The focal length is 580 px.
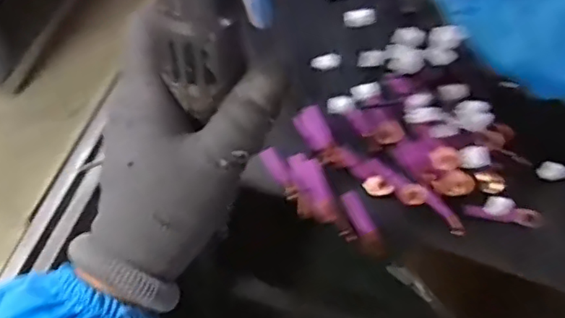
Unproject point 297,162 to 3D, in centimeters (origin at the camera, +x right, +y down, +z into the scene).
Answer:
(1.4, 0.3, 55.4)

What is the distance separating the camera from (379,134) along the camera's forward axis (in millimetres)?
564

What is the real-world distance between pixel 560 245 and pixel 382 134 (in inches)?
7.33

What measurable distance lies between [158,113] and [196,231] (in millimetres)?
57

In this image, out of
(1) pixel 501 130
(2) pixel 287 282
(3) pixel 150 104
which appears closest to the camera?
(3) pixel 150 104

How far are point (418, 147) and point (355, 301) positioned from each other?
0.68 meters

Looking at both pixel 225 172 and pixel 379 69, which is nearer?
pixel 225 172

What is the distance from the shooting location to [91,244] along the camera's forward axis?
0.26m

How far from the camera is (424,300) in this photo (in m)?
1.15

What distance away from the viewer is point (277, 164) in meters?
0.56

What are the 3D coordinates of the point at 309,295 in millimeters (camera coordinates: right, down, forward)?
(53, 274, 1177)

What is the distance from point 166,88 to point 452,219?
1.096 ft

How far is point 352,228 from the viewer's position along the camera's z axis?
0.55 metres

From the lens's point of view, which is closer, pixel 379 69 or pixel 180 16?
pixel 180 16

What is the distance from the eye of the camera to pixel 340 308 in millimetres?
1178

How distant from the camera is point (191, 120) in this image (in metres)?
0.28

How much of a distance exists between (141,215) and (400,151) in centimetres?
36.7

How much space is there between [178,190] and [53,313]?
0.249 ft

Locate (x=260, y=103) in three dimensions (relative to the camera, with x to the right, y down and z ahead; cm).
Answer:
(-1.0, -2.5, 26.6)

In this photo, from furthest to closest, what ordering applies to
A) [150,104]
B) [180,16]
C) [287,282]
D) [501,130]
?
[287,282]
[501,130]
[150,104]
[180,16]

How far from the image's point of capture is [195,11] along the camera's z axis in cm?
23.8

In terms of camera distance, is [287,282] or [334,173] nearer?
[334,173]

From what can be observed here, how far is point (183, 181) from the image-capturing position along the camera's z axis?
0.845ft
